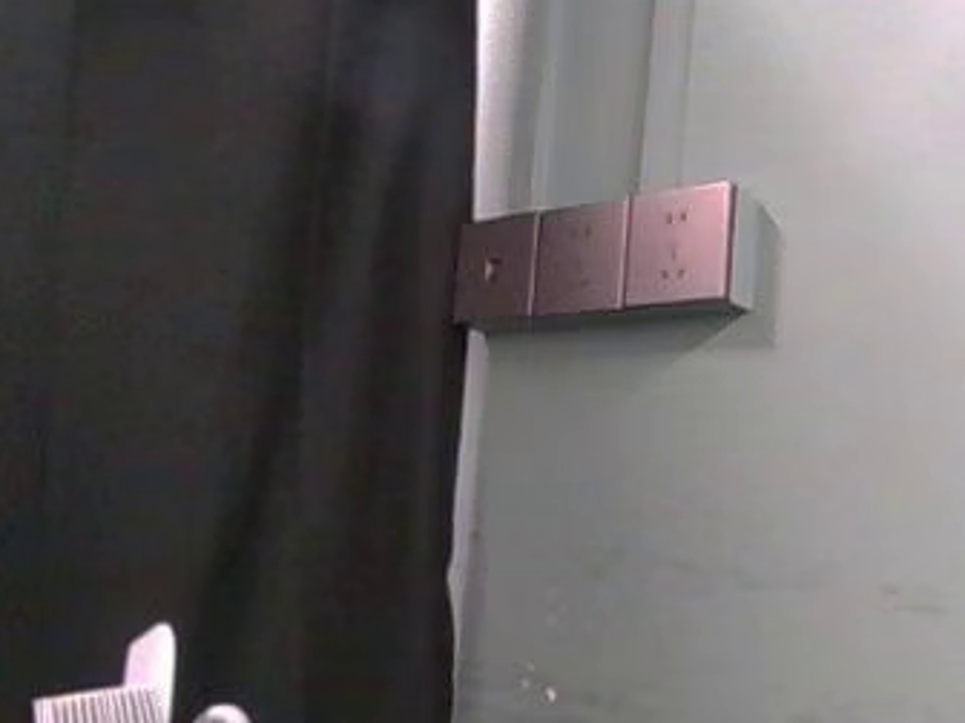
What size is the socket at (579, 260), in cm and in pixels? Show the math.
True span ≈ 8.2 cm
Endpoints: (576, 313), (583, 207)
Apparent span = sqrt((583 - 576)^2 + (313 - 207)^2) = 106 px
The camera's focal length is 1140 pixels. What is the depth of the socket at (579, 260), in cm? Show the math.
Distance from the camera = focal length * true span / apparent span = 1140 * 8.2 / 106 = 88.2 cm
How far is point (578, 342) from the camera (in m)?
0.903
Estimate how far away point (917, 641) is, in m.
0.706
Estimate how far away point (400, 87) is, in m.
0.941
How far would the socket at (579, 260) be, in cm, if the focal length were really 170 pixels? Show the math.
Distance from the camera = focal length * true span / apparent span = 170 * 8.2 / 106 = 13.2 cm
